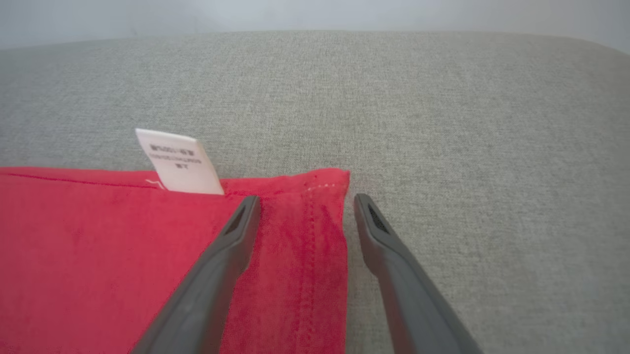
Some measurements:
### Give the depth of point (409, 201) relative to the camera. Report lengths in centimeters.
~11.5 centimeters

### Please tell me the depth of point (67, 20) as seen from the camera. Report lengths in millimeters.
~325 millimeters

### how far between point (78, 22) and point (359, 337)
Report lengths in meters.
~0.530 meters

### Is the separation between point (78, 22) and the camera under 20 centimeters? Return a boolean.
false

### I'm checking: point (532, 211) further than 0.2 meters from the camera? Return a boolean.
false

